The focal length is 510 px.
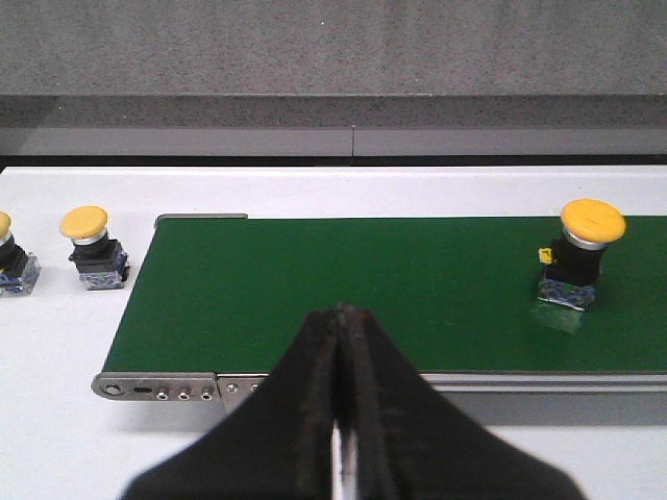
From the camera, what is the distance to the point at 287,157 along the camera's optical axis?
611 millimetres

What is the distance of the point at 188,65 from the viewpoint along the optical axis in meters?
0.589

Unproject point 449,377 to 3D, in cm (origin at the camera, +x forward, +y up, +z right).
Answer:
(33.2, -9.8, 7.5)

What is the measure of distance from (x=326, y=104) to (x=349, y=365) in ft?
1.556

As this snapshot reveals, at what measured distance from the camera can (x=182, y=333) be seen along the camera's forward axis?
13.96 inches

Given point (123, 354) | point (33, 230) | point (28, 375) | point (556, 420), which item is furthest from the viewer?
point (33, 230)

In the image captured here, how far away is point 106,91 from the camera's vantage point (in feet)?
1.791

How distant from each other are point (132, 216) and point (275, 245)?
212 mm

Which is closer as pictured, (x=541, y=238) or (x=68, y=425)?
(x=68, y=425)

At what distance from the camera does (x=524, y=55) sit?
1.976ft

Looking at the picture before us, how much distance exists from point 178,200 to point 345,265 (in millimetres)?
250

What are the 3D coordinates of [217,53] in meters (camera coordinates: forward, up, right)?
(0.609, 0.206, -0.139)

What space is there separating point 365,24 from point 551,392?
1.682 ft

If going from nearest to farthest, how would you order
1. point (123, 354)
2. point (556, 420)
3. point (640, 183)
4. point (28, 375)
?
point (123, 354), point (556, 420), point (28, 375), point (640, 183)

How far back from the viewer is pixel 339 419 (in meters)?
0.108

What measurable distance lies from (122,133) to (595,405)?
534 millimetres

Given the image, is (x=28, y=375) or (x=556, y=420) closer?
(x=556, y=420)

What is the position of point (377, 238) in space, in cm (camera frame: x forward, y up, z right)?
(42.2, -0.9, 3.6)

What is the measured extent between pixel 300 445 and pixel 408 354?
11.28 inches

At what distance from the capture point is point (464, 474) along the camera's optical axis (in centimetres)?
6.1

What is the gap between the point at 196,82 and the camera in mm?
558

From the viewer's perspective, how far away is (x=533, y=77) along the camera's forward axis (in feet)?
1.846

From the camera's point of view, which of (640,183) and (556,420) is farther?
(640,183)
